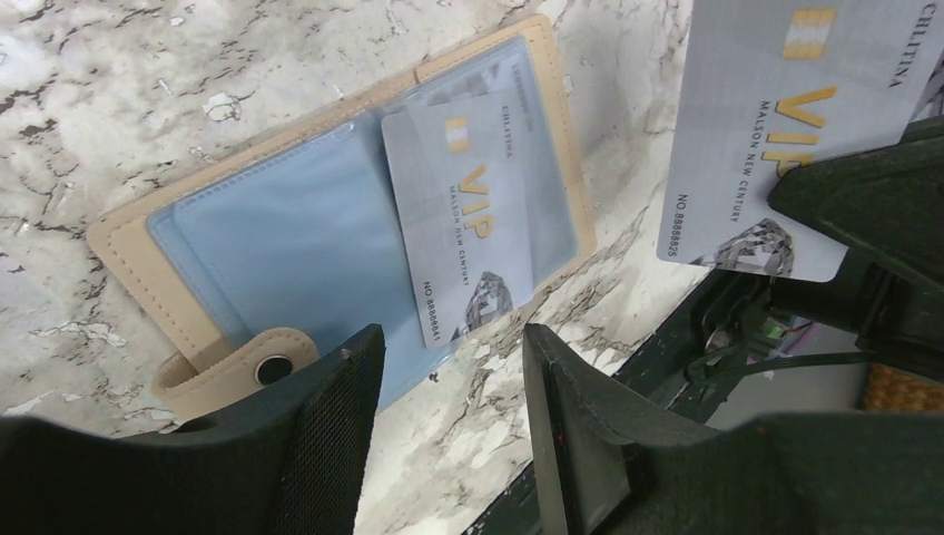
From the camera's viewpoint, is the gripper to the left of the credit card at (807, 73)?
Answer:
Yes
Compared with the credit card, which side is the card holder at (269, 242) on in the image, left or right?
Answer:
left
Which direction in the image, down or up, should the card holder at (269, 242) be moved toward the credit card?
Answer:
up
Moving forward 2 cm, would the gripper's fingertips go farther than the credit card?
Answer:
No
